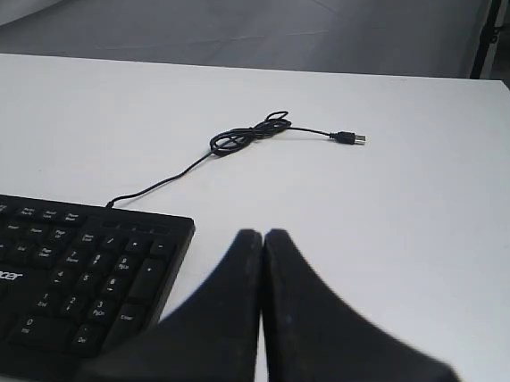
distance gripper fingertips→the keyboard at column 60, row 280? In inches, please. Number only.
8.2
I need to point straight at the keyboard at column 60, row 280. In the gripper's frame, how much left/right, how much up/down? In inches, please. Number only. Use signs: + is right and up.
-4.9, -3.8
